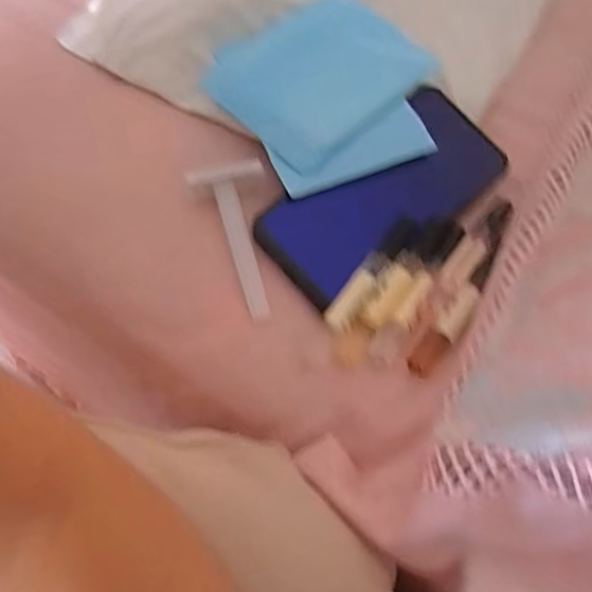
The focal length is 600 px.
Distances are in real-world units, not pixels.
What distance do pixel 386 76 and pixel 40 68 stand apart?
0.230m

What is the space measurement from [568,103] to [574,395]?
0.780ft

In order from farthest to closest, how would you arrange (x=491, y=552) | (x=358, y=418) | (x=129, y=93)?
(x=129, y=93) > (x=358, y=418) > (x=491, y=552)

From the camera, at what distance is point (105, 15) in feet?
1.336

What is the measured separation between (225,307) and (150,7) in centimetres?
21.4

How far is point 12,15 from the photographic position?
0.421 meters

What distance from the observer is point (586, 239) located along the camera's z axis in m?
0.295

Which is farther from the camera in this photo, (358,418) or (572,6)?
(572,6)

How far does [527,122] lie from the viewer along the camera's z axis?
0.407 m

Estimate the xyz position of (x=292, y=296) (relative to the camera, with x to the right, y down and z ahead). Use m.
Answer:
(-0.002, 0.000, 0.344)

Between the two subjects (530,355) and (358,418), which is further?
(358,418)

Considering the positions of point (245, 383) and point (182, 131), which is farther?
point (182, 131)

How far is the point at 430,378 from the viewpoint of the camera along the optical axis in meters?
0.322

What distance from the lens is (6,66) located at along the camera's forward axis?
402 mm

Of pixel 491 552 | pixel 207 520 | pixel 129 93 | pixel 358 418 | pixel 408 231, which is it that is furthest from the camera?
pixel 129 93

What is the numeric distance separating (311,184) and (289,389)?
0.122 meters

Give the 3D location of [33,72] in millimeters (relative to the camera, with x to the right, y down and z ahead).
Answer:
(-175, -149, 400)

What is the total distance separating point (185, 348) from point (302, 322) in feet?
0.217

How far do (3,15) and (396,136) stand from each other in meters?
0.288

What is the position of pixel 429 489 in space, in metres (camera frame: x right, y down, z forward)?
(0.056, 0.081, 0.254)

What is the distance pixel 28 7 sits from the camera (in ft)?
1.394

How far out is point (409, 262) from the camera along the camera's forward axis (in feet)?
1.144

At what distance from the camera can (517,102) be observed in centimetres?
41.8
